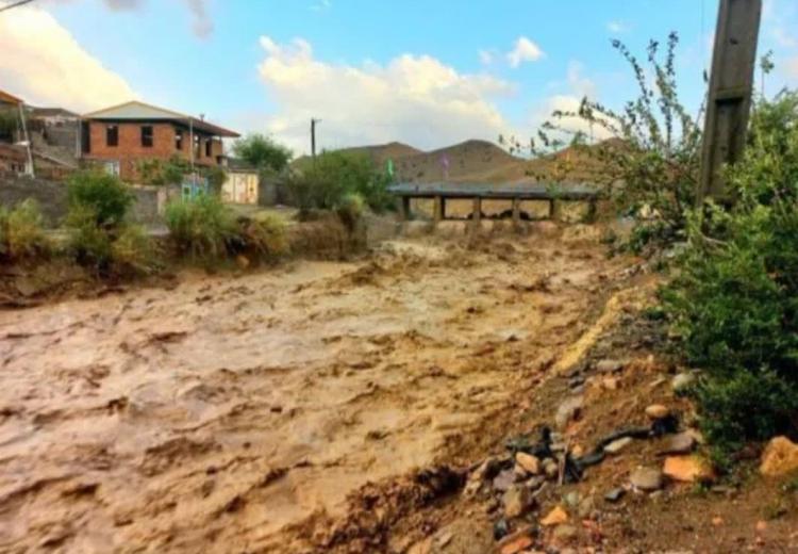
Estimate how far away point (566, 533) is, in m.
2.68
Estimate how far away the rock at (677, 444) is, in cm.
307.0
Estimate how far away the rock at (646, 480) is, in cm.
287.7
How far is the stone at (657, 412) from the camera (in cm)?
341.4
